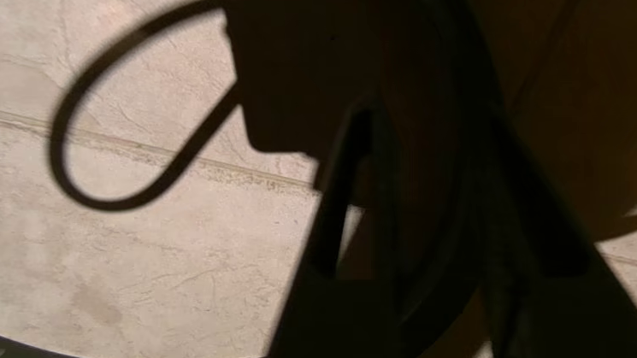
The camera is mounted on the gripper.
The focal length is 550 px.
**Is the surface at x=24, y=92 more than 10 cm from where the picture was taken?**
Yes

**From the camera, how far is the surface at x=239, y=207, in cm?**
19.8 cm

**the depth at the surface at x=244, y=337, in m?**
0.245 m

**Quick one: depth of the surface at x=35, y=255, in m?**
0.219 m

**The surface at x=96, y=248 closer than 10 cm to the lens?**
No

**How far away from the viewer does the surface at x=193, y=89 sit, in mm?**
169 mm

